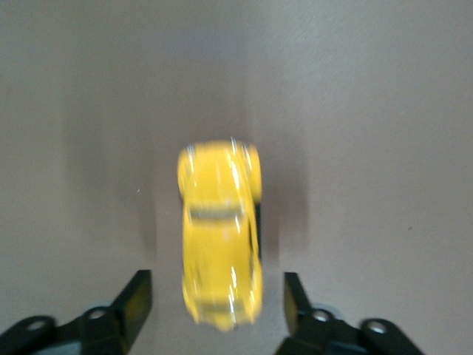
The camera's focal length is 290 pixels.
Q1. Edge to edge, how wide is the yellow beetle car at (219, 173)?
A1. 3.6 cm

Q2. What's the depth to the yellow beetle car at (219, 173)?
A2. 13.0 cm

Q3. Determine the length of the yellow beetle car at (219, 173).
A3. 10.2 cm

